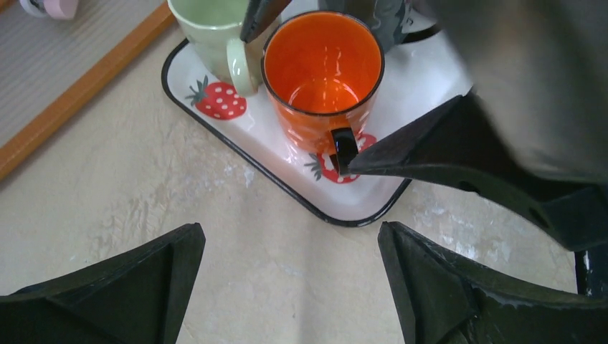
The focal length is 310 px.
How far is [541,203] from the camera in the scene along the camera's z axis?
84mm

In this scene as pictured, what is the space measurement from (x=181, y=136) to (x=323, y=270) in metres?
0.188

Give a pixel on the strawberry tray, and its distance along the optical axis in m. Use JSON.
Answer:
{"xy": [237, 153], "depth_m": 0.277}

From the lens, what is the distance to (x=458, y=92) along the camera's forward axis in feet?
0.971

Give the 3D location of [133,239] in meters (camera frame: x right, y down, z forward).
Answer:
(-0.158, 0.058, 0.276)

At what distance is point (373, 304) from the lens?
25.1 centimetres

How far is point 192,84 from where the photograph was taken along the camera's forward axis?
1.030 ft

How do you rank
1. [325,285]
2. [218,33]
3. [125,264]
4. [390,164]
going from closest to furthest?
[125,264], [390,164], [218,33], [325,285]

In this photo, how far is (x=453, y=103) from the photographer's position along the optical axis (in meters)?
0.159

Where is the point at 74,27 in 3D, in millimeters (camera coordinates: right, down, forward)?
(-265, -167, 344)

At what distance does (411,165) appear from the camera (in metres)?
0.142

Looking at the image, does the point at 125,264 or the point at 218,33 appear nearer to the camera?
the point at 125,264

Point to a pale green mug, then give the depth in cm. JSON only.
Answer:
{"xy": [216, 32], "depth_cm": 22.7}

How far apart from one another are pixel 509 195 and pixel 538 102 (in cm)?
3.9

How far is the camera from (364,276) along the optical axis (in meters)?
0.258

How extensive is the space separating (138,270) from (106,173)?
10.10 inches

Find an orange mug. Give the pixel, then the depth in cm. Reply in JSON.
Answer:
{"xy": [323, 64], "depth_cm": 27.2}

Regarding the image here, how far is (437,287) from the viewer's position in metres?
0.085

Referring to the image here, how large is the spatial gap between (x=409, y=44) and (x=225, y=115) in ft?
0.663
